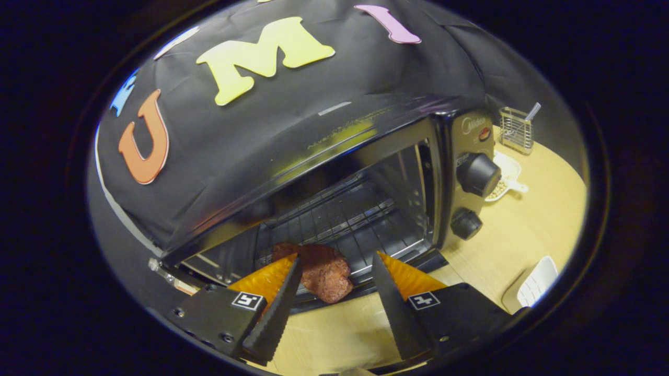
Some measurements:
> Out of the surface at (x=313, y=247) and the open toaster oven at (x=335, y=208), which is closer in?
the surface at (x=313, y=247)
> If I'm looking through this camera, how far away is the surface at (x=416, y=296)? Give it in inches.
2.5 inches
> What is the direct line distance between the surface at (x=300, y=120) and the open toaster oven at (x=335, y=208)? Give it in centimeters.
27.0 centimeters
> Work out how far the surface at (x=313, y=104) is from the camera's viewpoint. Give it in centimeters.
37.0 centimeters
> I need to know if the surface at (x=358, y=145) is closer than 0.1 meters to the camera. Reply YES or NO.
YES
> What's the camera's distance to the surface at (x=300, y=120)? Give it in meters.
0.379 meters
